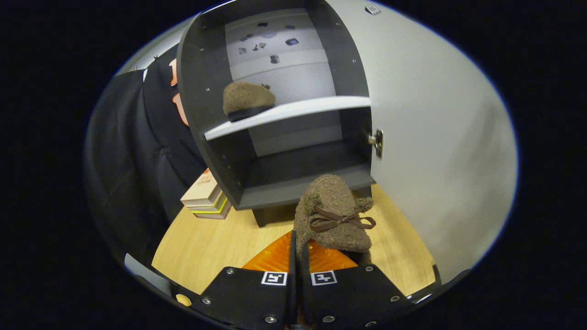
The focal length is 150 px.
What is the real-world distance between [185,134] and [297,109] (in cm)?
86.2

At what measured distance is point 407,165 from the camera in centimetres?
19.2

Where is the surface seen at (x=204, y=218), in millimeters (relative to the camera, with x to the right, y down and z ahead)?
(-354, 207, 466)

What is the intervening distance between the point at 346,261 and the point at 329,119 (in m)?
0.511

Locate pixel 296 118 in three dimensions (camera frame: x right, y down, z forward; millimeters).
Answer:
(-4, -210, 490)

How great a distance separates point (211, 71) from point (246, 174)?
35.9 centimetres

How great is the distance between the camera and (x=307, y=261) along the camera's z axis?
3.40 inches

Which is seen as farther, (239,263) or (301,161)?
(301,161)

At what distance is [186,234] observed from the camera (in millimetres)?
395

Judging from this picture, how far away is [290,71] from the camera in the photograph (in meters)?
0.403

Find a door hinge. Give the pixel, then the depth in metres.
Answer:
(377, 141), 0.267 metres

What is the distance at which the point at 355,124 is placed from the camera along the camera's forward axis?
373mm

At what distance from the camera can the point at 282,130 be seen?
1.689 feet

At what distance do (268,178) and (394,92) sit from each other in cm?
37.8

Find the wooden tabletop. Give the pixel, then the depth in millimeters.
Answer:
(206, 243), 358 millimeters

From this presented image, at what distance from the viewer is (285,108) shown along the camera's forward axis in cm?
26.6

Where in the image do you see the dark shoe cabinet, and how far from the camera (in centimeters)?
[215, 151], 28.1 centimeters

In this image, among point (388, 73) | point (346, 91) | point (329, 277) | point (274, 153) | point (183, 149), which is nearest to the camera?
point (329, 277)

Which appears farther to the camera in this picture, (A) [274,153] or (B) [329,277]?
(A) [274,153]

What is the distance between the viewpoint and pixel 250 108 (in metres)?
0.232
